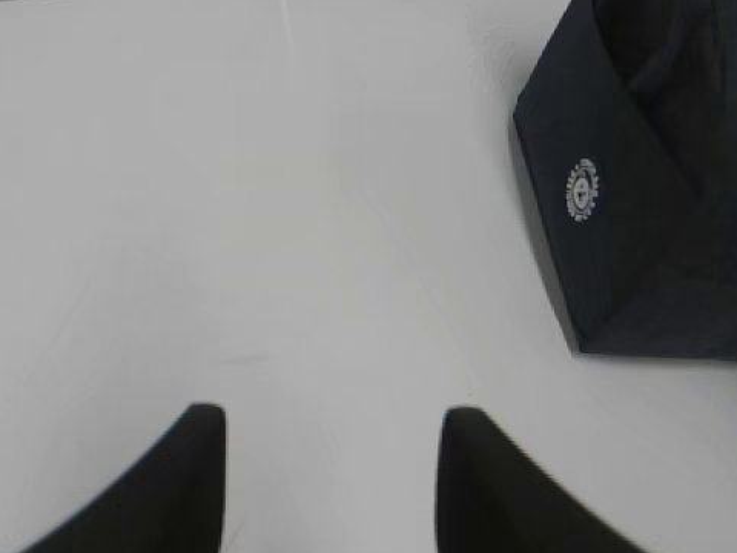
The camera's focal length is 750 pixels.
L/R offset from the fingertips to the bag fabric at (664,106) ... 15.8 centimetres to the right
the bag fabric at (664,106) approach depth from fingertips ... 25.8 centimetres
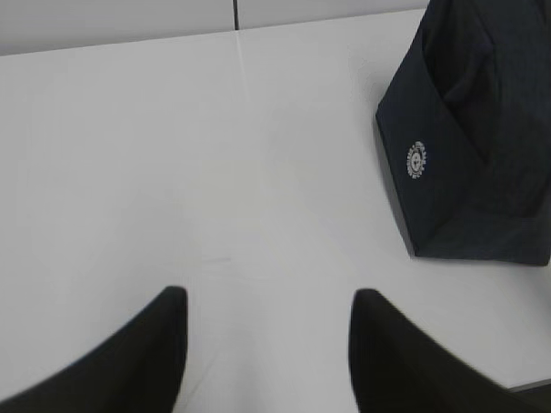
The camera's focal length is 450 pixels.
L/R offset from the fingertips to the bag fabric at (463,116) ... 15.7 centimetres to the right
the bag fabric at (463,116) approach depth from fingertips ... 25.6 centimetres
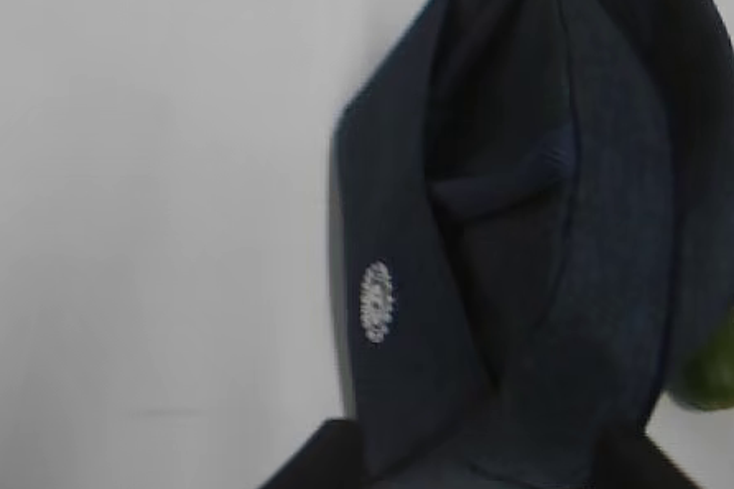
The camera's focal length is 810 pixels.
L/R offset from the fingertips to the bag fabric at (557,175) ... 2.4 centimetres to the right
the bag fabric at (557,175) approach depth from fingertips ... 13.7 centimetres
